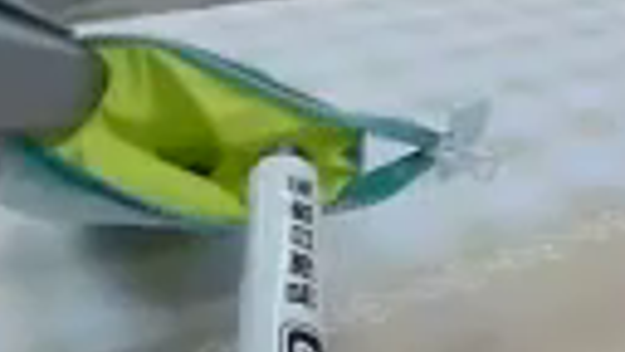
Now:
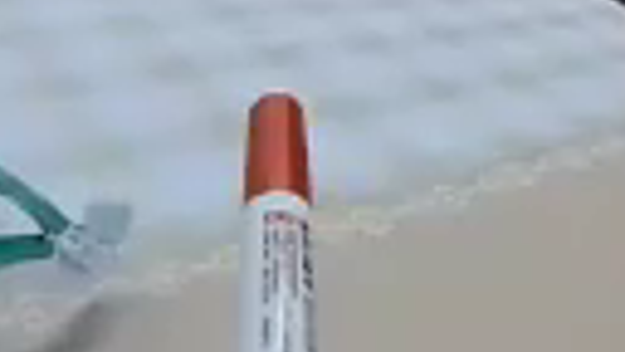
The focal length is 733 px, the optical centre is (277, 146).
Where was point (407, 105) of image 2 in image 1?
[563, 139]
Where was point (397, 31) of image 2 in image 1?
[545, 73]
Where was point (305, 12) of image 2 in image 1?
[451, 60]
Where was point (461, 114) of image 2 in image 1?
[618, 146]
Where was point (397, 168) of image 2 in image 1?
[566, 199]
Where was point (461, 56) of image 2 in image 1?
[608, 91]
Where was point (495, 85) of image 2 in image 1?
out of view
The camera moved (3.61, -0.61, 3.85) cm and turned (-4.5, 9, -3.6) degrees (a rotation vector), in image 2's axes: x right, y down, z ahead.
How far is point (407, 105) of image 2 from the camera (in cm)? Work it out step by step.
In image 1: (563, 139)
Lens distortion: too large to triangulate
Estimated depth ~ 44.4 cm
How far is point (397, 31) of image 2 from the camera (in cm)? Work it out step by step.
In image 1: (545, 73)
Lens distortion: too large to triangulate
Estimated depth ~ 54.5 cm
